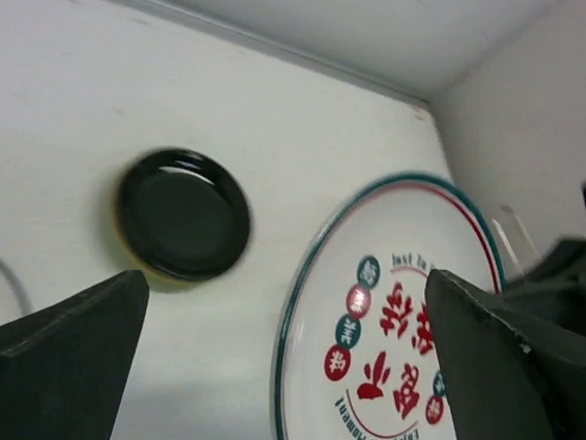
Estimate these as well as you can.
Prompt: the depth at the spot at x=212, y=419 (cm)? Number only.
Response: 45.7

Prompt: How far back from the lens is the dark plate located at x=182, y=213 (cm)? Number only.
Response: 50.6

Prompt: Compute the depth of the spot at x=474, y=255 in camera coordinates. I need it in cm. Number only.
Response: 26.7

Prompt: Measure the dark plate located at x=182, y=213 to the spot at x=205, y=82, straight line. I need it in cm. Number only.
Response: 21.7

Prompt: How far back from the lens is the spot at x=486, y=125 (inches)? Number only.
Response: 36.2

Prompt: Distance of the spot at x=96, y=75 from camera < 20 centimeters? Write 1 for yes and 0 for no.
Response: 0

